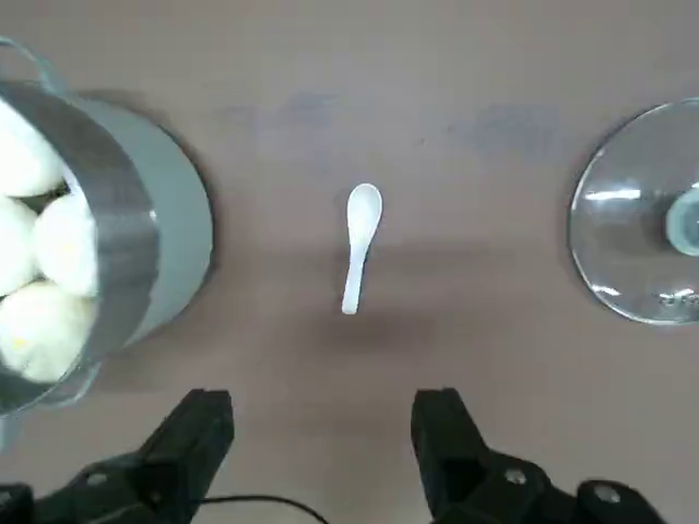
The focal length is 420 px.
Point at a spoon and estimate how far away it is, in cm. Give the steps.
Location: (358, 247)
Edge pixels: (360, 291), (365, 183)
Apparent span = √((365 − 360)² + (291 − 183)²) = 108 px
Real span ≈ 12.0 cm
Depth = focal length × real span ÷ apparent span = 420 × 12.0 ÷ 108 = 46.7 cm
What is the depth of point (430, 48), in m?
0.425
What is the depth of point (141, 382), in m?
0.510
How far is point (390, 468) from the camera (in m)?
0.522
